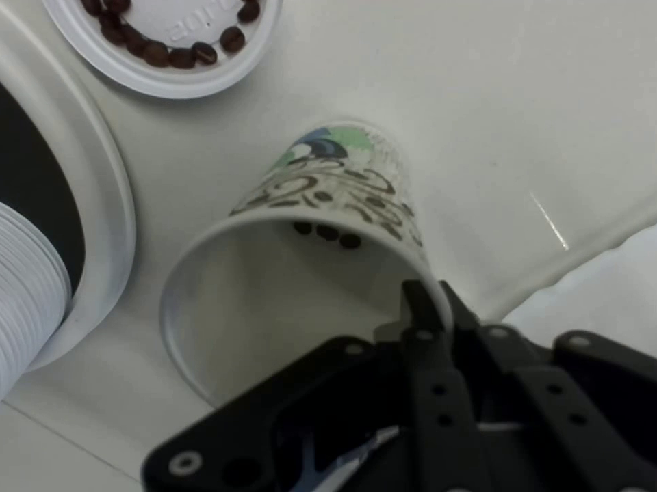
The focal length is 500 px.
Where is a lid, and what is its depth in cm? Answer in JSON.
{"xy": [176, 84], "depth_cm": 20.4}
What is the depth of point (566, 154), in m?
0.23
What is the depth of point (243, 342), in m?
0.19
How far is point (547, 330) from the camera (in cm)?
28.4
